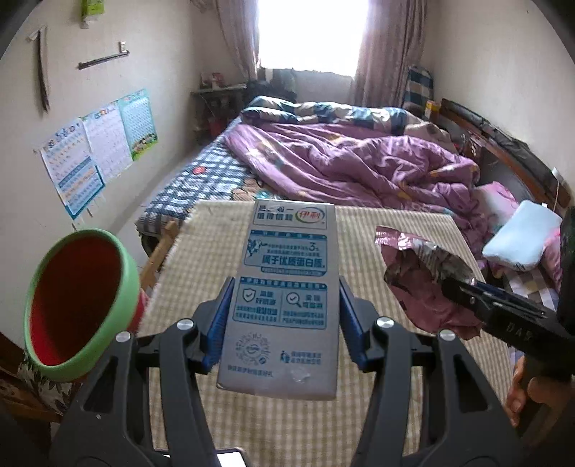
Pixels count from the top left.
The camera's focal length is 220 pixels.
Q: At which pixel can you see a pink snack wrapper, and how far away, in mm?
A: (x=421, y=280), 158 millimeters
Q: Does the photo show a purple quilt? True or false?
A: true
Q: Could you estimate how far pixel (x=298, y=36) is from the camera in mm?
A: 1934
